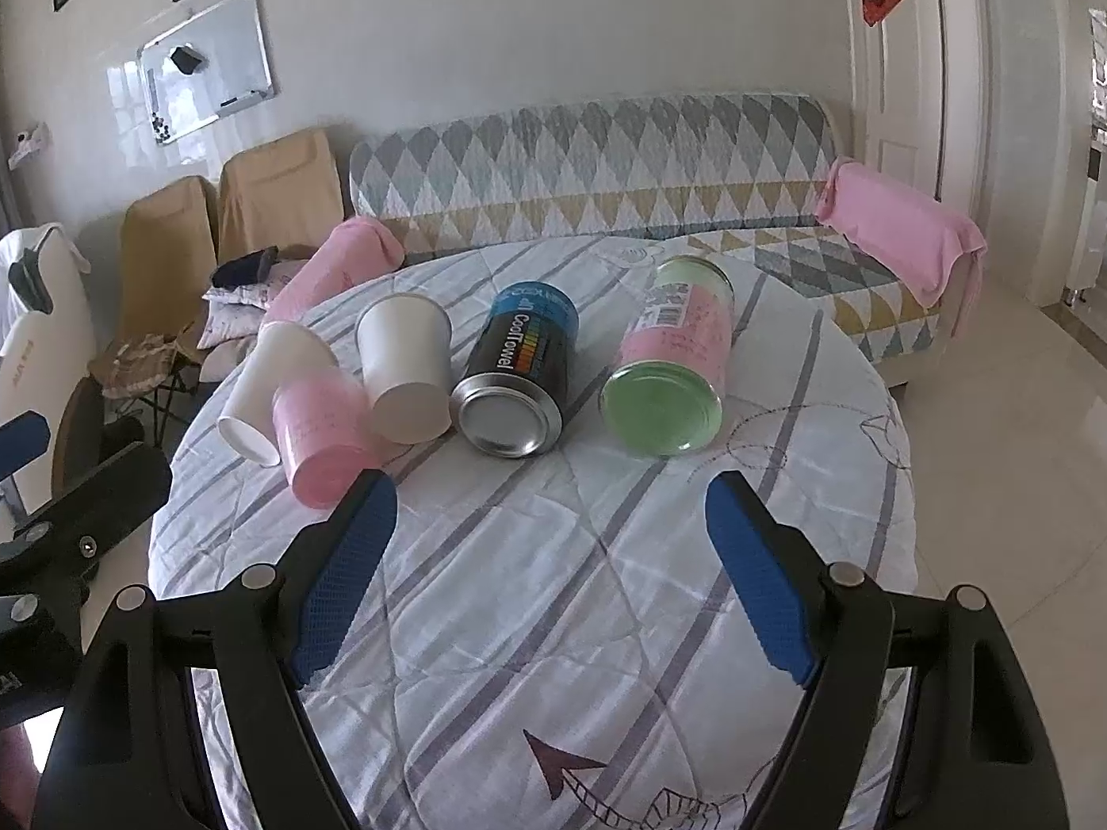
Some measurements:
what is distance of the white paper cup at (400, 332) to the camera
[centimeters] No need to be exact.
Around 30 cm.
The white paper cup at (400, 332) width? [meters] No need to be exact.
Around 0.06 m.
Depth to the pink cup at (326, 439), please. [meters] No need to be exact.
Around 0.23 m.
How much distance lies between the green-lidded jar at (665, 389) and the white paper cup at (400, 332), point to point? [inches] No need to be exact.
Around 7 in.
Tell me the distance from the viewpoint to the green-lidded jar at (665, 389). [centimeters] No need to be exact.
Around 24 cm.
